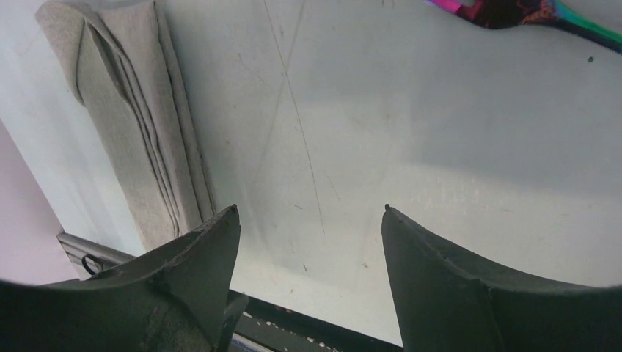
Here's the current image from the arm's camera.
With pixel x growing to the right, is the fork near <491, 14>'s x-coordinate smaller or larger than the gripper's in the camera image?
Answer: Larger.
A person stands in front of the camera, facing it. Which of their hands, left or right, is farther from the fork near <491, 14>?
Answer: Right.
